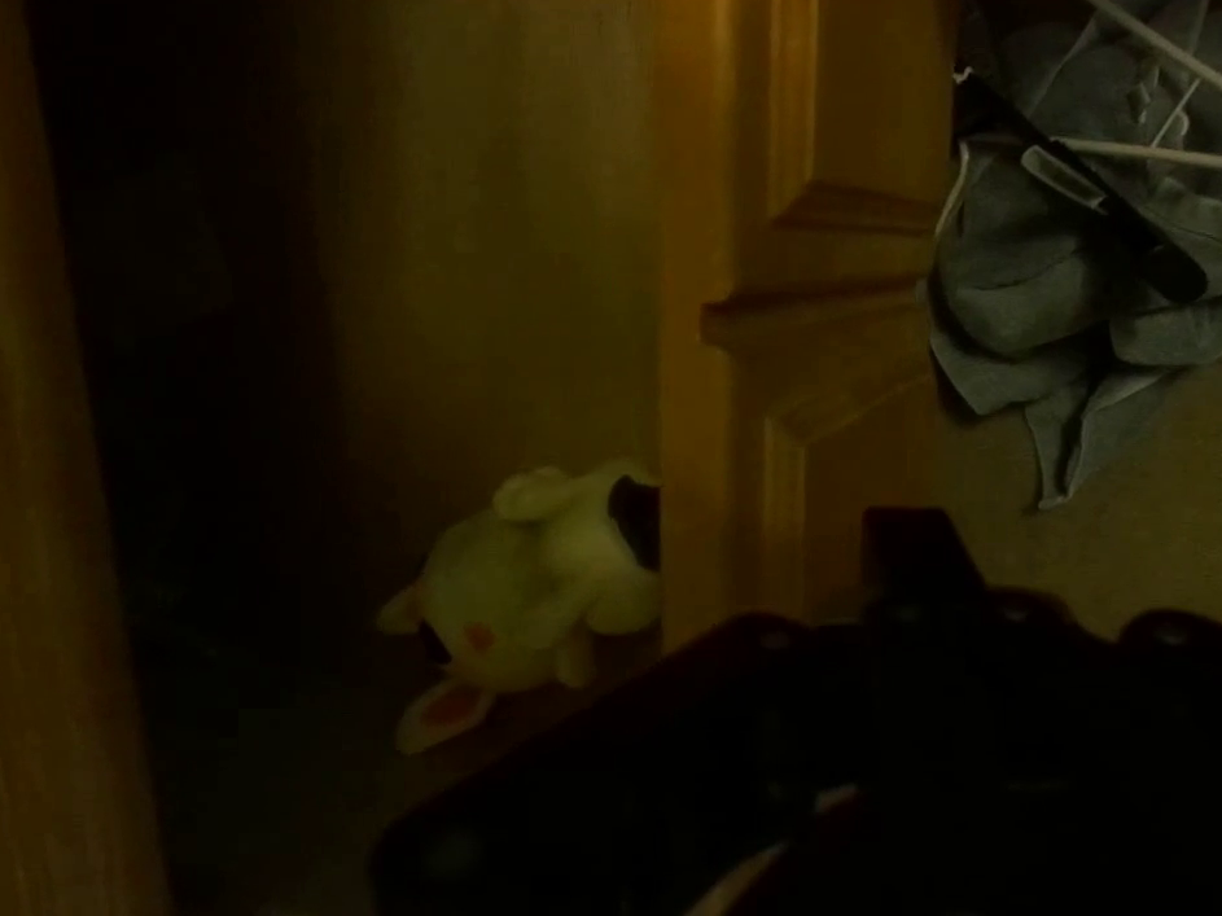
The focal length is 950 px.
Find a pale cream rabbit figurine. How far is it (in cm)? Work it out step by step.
Location: (537, 581)
Opposite edges: (484, 510), (552, 680)
Size in the image = sqrt((552 - 484)^2 + (680 - 510)^2) = 183 px
True size ≈ 5.6 cm
Depth = focal length * true size / size in the image = 950 * 5.6 / 183 = 29.1 cm
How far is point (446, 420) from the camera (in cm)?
33.3
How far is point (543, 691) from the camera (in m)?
0.319
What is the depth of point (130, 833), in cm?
20.8
